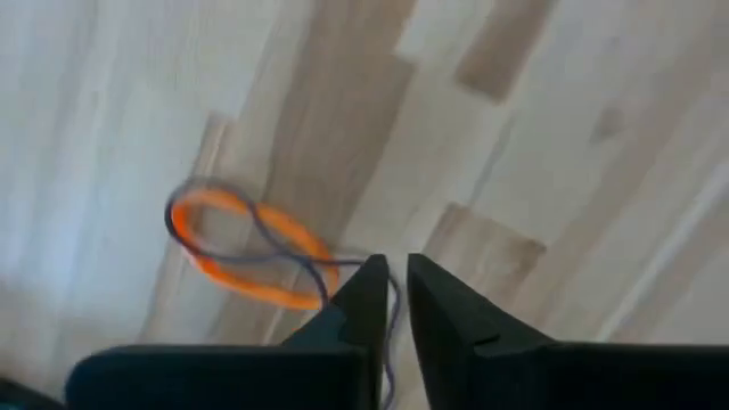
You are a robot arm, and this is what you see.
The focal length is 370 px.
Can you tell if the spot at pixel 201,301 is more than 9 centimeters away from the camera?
Yes.
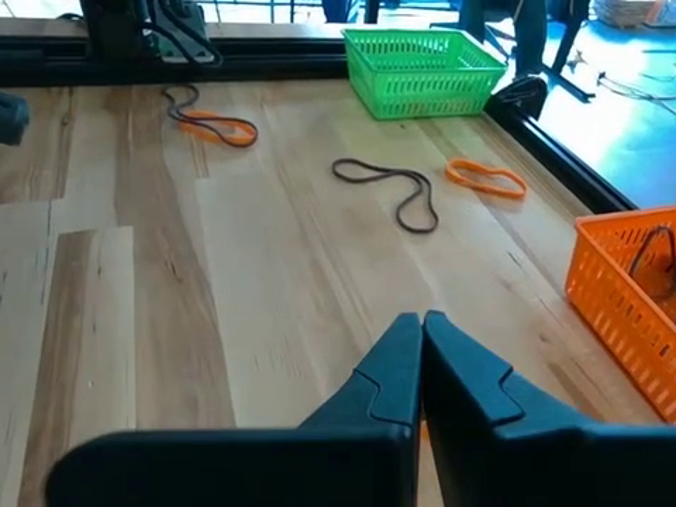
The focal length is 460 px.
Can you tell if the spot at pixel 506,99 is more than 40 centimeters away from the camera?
Yes.
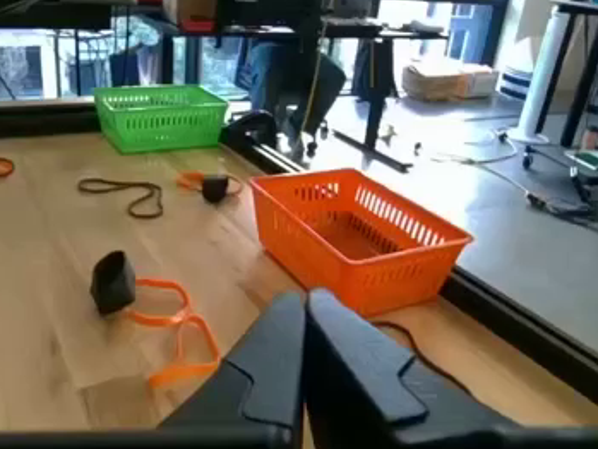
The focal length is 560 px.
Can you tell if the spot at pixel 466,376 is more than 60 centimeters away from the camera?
No.
